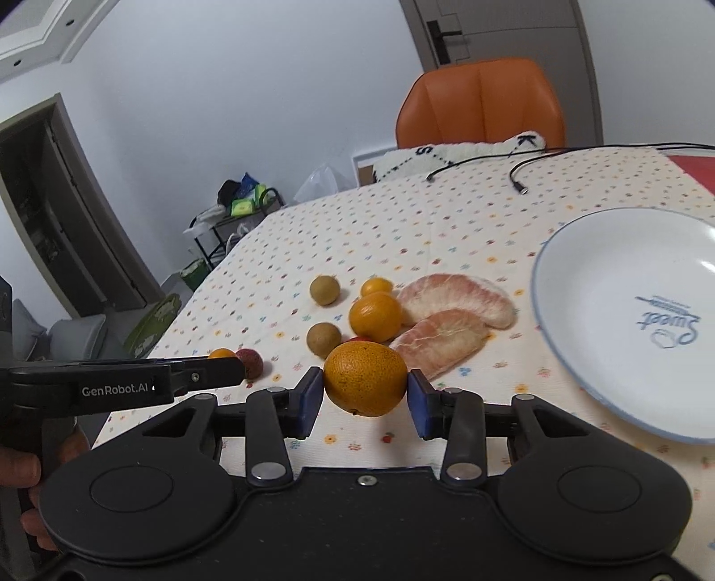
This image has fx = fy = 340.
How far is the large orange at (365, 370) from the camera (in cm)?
14.2
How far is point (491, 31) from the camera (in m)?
1.120
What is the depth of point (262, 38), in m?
1.315
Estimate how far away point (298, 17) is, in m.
1.226
